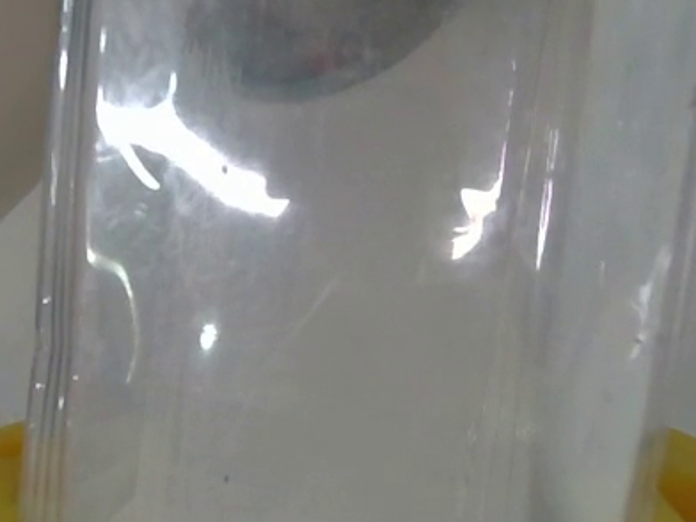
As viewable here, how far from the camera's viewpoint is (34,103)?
0.620m

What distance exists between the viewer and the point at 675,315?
29.2 centimetres

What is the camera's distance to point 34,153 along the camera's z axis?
63.9 centimetres

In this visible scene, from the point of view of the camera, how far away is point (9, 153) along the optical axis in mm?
622

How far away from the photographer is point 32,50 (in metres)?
0.599
